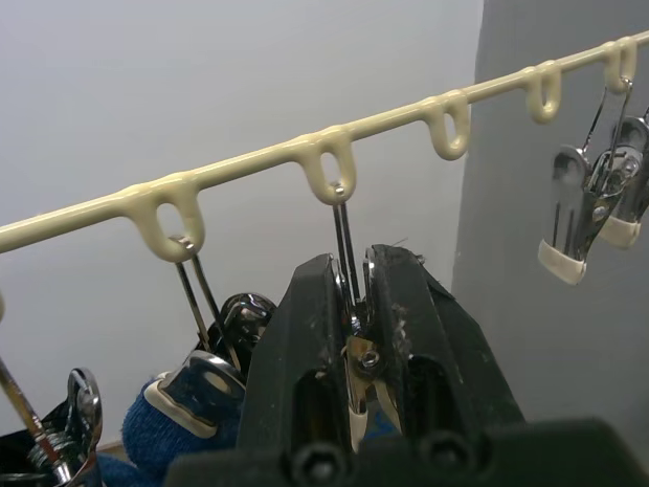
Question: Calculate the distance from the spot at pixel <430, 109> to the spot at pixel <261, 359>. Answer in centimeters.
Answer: 9.3 centimeters

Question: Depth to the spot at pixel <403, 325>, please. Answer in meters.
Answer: 0.070 meters

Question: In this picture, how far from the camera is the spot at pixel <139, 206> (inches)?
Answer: 3.5 inches

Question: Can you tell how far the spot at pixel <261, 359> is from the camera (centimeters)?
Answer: 7.1 centimeters

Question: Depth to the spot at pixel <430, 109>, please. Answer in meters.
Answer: 0.126 meters

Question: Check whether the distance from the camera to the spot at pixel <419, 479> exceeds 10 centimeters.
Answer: No

